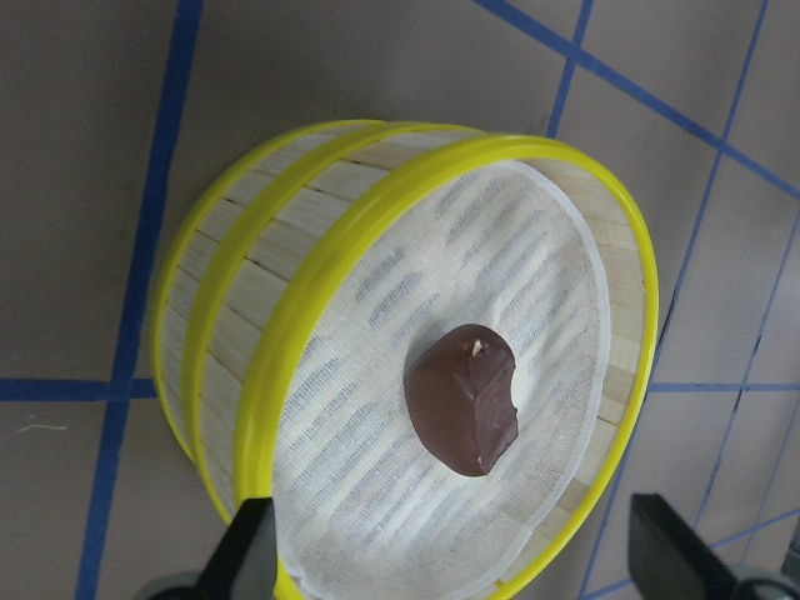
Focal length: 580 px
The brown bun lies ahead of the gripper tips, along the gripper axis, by 3.2 in.
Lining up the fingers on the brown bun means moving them 0.5 in right and 0.3 in up.
